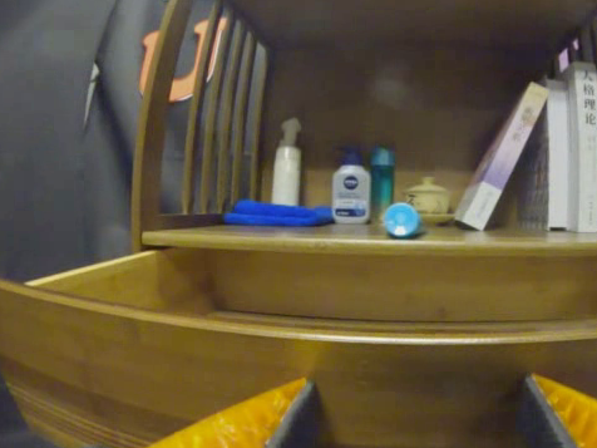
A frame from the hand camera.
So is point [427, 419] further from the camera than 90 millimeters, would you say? yes
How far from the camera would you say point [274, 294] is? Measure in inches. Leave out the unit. 18
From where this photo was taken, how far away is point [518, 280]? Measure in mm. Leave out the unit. 383
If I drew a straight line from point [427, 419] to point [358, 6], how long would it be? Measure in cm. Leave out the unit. 59
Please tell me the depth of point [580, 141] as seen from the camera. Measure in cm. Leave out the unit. 41
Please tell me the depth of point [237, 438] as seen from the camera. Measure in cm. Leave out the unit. 10
